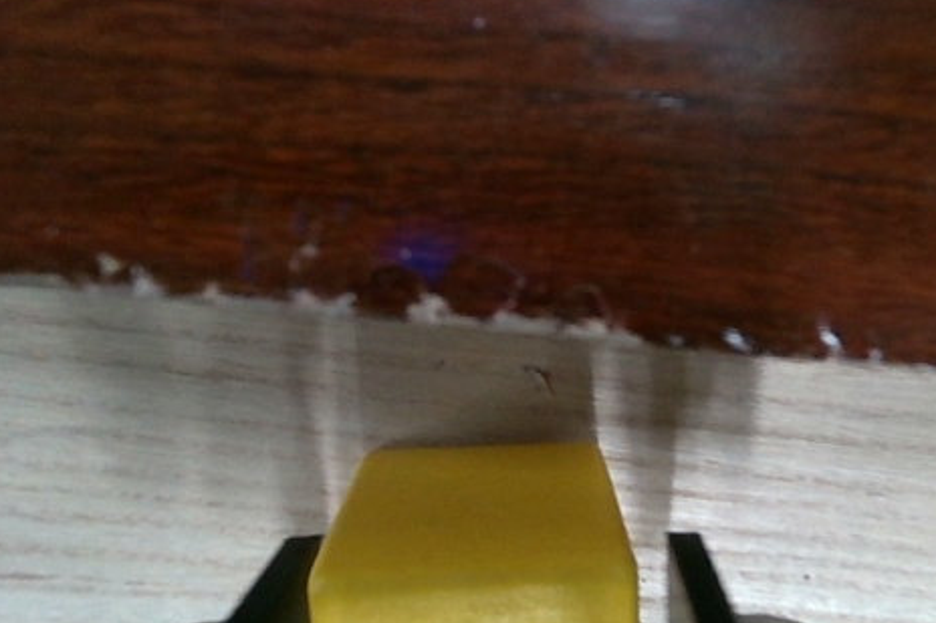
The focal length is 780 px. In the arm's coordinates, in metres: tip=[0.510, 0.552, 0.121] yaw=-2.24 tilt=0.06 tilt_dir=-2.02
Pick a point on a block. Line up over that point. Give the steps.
Block: pixel (477, 589)
Going straight down, the gripper lands at: (494, 563)
Gap right in the image ≈ -0.003 m
Gap up in the image ≈ 0.021 m (measured in the arm's xy plane; from this camera angle, the point appears below the landing spot)
Image right, in the arm's axes = (cos(yaw), sin(yaw)) = (cos(-2.24), sin(-2.24)) = (-0.620, -0.784)
Image up, in the arm's axes = (-sin(yaw), cos(yaw)) = (0.784, -0.620)
Move = gap right * image right + gap up * image up = -0.003 * (-0.620, -0.784) + 0.021 * (0.784, -0.620) = (0.018, -0.011) m
Goal = tip + move = (0.510, 0.552) + (0.018, -0.011) = (0.528, 0.541) m
Distance to move = sqrt(0.018^2 + (-0.011)^2) = 0.021 m
Lined up before the move (within 0.02 m)? 0.021 >= 0.02, so no
